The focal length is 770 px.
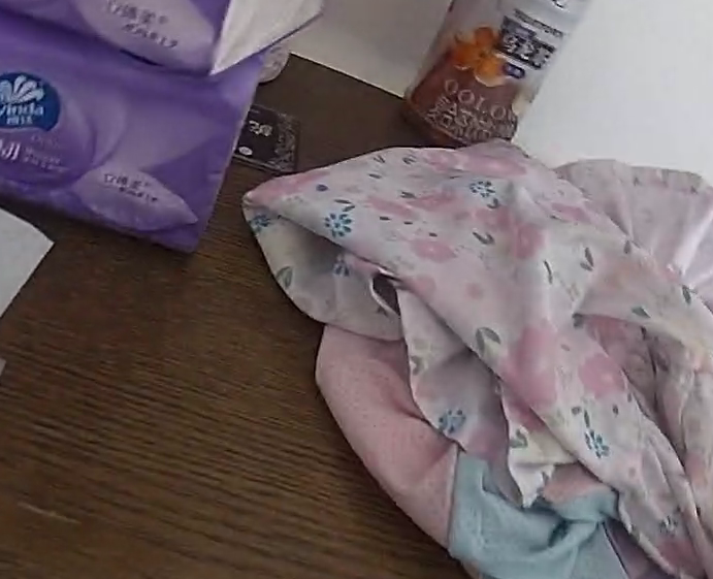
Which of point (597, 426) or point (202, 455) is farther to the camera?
point (597, 426)

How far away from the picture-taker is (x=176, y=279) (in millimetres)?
255

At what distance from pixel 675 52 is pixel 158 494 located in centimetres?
41.0

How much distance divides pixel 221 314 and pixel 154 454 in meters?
0.064

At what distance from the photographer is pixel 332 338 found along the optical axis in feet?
0.834

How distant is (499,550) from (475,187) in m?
0.137

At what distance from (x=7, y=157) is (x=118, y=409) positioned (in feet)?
0.306

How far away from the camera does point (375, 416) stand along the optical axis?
232 mm

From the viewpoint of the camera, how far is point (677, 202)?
35.3 cm

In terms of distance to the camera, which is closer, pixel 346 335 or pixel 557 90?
pixel 346 335

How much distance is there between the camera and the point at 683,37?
0.430 meters

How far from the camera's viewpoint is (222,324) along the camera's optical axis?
0.249 metres

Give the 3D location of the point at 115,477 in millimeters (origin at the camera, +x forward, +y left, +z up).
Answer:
(191, 63, -49)

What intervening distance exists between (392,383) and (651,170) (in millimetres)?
216

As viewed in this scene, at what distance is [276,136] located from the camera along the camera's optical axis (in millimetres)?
355

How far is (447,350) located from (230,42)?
0.368 feet

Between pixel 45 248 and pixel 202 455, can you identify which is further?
pixel 45 248

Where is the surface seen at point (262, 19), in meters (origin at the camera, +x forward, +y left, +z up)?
(0.210, 0.023, 0.078)

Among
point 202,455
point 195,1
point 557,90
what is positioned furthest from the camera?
point 557,90

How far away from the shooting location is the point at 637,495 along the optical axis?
0.236 m

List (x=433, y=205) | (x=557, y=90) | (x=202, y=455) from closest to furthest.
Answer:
(x=202, y=455), (x=433, y=205), (x=557, y=90)

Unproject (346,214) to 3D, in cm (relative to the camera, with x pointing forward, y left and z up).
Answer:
(26.2, 0.3, 2.6)

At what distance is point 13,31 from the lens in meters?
0.205
